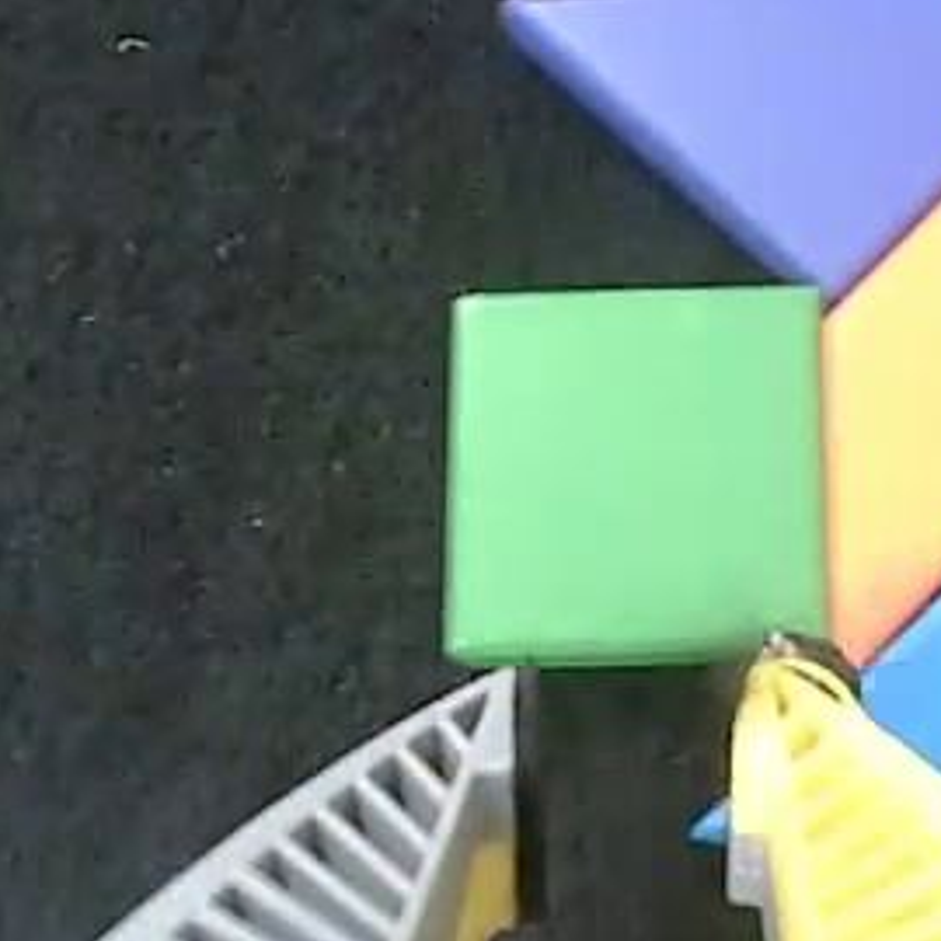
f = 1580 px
Which way does the purple triangle slide in the picture if it's pulled toward the green square, right or left? left
Suppose the right side of the image were blacked out. Would the green square be hidden? yes
Reading the image from its top edge downward, does the green square come before the purple triangle? no
